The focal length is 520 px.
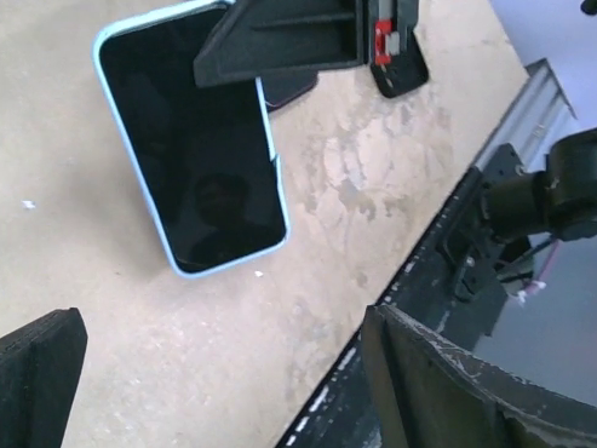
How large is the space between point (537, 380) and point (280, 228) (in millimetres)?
417

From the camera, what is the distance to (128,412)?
0.993 feet

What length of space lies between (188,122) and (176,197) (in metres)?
0.042

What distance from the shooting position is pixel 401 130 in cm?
52.5

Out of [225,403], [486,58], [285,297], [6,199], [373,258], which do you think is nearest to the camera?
[6,199]

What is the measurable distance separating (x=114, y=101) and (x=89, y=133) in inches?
3.43

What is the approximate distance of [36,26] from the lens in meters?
0.309

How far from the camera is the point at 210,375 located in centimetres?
34.2

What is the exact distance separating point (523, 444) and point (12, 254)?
28.1cm

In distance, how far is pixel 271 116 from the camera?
0.419 m

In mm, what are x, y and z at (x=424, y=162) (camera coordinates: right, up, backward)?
(125, 61, -538)

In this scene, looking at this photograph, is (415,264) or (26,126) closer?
(26,126)

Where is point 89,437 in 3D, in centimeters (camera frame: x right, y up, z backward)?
(-12.0, -12.2, -28.5)

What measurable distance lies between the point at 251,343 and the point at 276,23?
21.8 cm

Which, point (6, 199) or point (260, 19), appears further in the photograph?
point (6, 199)

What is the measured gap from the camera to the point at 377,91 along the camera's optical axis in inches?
20.12

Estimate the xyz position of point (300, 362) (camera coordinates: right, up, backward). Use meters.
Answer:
(0.001, -0.104, -0.392)

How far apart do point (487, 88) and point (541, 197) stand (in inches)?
7.51

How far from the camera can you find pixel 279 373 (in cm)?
37.8

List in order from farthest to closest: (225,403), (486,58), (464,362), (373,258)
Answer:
(486,58), (373,258), (225,403), (464,362)

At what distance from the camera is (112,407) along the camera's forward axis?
29.6 cm

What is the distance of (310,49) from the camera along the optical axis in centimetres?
25.6

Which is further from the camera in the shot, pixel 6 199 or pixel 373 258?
pixel 373 258
